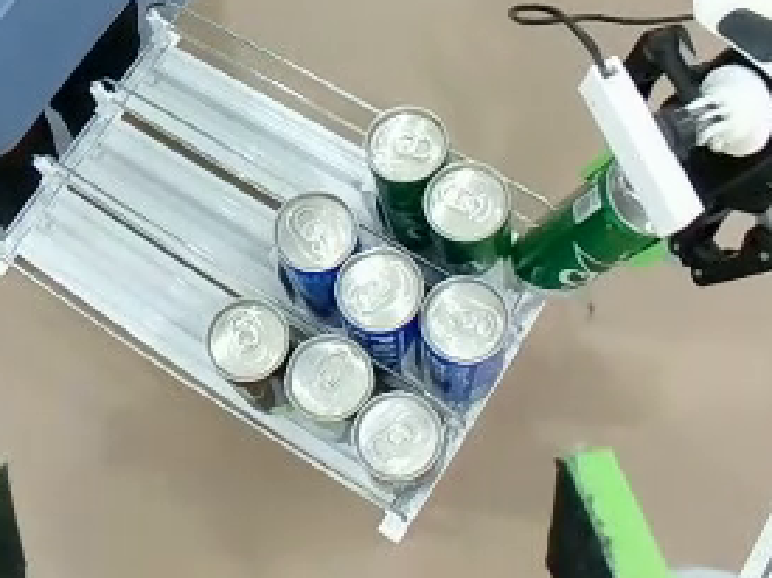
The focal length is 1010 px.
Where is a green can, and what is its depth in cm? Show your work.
Location: (599, 231)
Edge pixels: (557, 209), (609, 268)
Span in the image = √((609 − 557)² + (268 − 209)²) = 79 px
True span ≈ 4.6 cm
Distance from the camera = focal length × true span / span in the image = 1010 × 4.6 / 79 = 58.8 cm
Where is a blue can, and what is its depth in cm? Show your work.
Location: (318, 225)
Edge pixels: (279, 256), (349, 256)
Span in the image = 349 − 279 = 70 px
True span ≈ 4.1 cm
Distance from the camera = focal length × true span / span in the image = 1010 × 4.1 / 70 = 59.2 cm
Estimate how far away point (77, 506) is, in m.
0.687
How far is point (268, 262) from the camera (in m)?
0.735
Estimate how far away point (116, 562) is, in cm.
66.7
